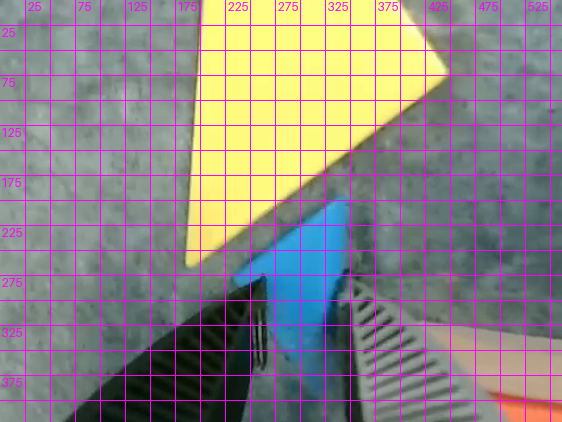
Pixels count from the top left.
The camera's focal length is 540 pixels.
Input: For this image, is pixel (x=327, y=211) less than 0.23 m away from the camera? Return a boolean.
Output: true
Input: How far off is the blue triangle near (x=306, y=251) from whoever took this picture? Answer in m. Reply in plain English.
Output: The camera is separated from the blue triangle near (x=306, y=251) by 0.121 m.
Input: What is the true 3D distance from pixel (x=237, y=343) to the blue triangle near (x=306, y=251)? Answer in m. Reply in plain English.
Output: The vector from pixel (x=237, y=343) to the blue triangle near (x=306, y=251) has a length of 0.027 m.
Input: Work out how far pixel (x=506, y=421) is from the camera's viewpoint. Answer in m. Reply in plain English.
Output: The image puts pixel (x=506, y=421) at a depth of 0.082 m.
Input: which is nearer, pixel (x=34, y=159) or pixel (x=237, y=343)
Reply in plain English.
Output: In the comparison between pixel (x=34, y=159) and pixel (x=237, y=343), the closer to the camera is pixel (x=237, y=343).
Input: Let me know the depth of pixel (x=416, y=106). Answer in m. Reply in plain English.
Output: The distance from the camera to pixel (x=416, y=106) is 0.111 m.
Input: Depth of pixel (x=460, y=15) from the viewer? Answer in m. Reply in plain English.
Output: Measured from the camera, pixel (x=460, y=15) is 0.104 m away.
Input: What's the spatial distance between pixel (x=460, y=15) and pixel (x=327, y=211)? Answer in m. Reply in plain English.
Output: Measured in 3D, the distance from pixel (x=460, y=15) to pixel (x=327, y=211) is 0.047 m.
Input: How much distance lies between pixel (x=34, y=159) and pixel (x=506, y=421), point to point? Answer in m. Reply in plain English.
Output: The estimated distance from pixel (x=506, y=421) to pixel (x=34, y=159) is 0.119 m.
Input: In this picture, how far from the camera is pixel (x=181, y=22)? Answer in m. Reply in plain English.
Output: The range from the camera to pixel (x=181, y=22) is 0.118 m.
